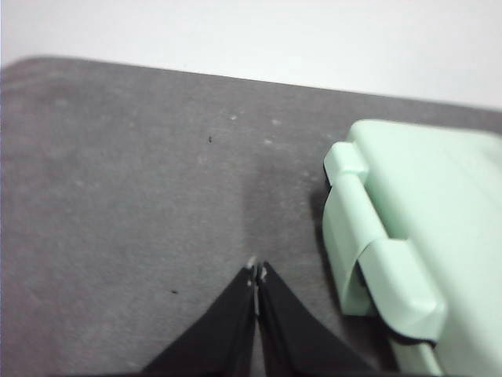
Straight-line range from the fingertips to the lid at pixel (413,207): 14.0 cm.
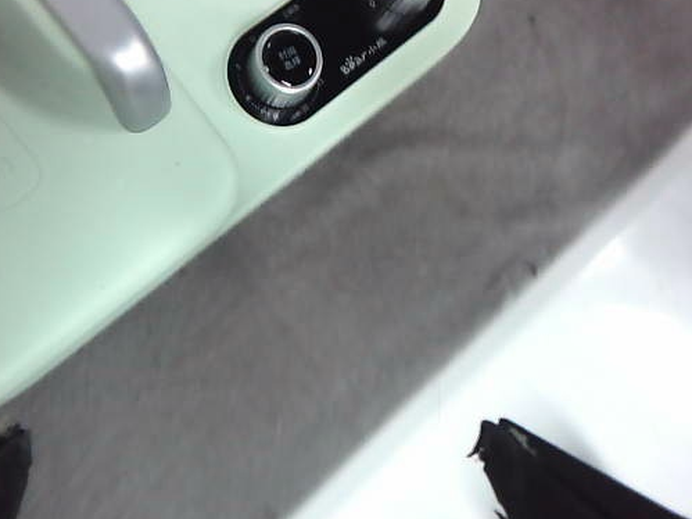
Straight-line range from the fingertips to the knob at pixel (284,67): 21.7 cm.
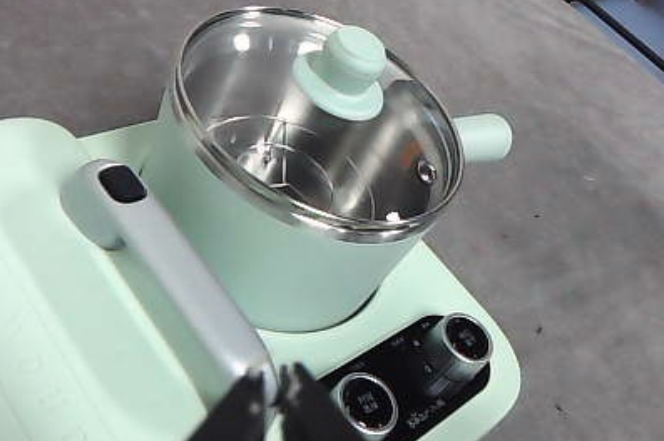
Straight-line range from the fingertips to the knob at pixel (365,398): 25.1 cm.
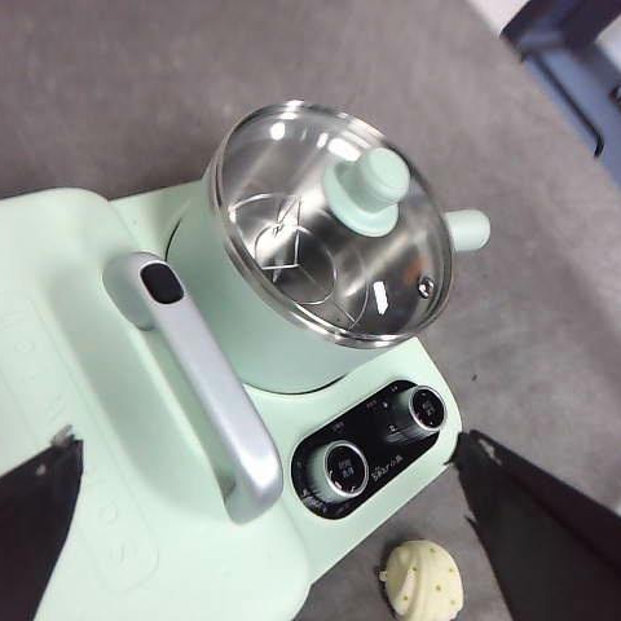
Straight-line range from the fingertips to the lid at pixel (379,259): 25.2 cm.
